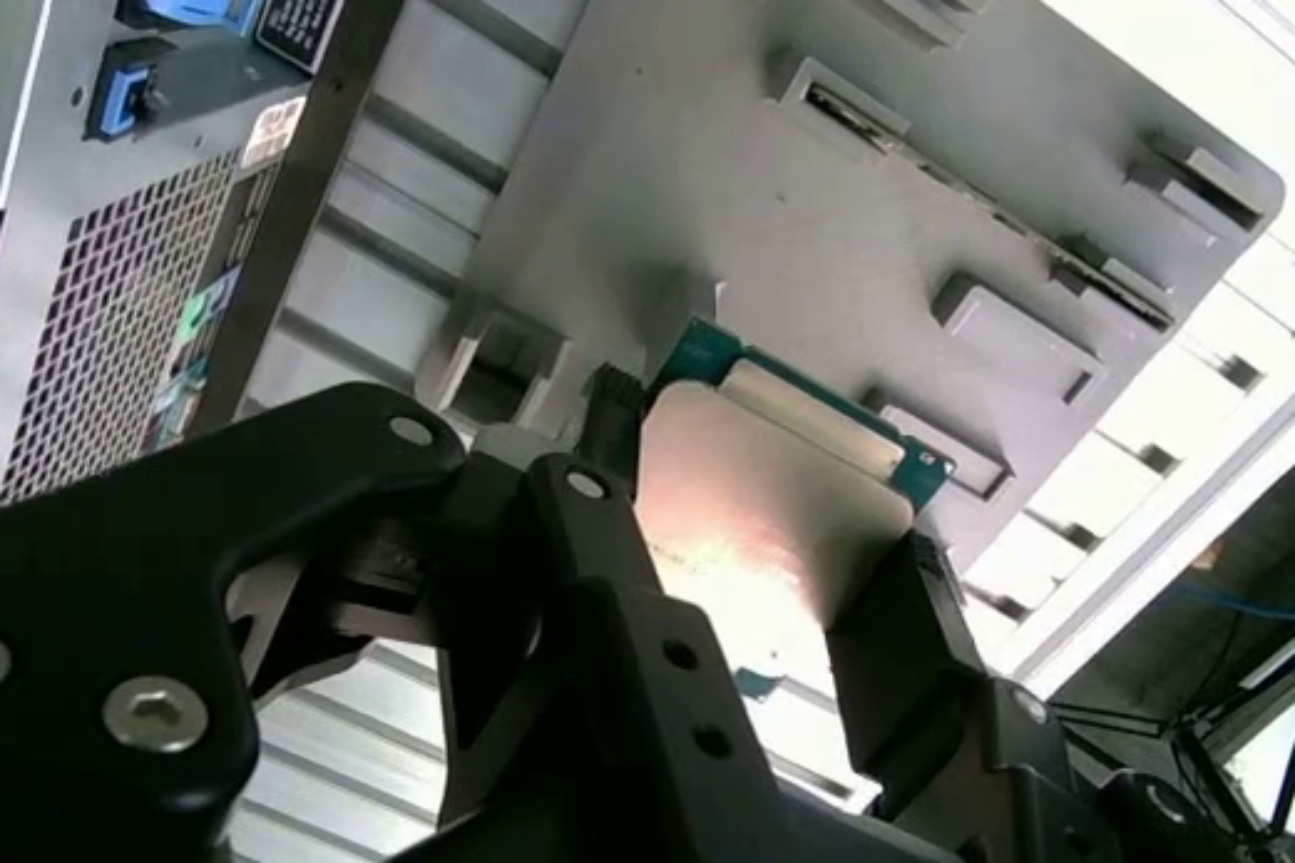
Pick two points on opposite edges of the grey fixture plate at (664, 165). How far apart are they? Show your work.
True span ≈ 21.7 cm
Edge pixels: (557, 73), (1154, 351)
Span in the image = √((1154 - 557)² + (351 - 73)²) = 659 px
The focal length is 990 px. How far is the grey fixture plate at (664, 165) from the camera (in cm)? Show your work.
Distance = focal length · true span / span in the image = 990 · 21.7 / 659 = 32.6 cm
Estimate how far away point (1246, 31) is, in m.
0.285
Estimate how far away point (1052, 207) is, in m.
0.310
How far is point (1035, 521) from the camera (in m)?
0.381
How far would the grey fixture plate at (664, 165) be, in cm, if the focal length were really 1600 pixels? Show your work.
Distance = focal length · true span / span in the image = 1600 · 21.7 / 659 = 52.7 cm
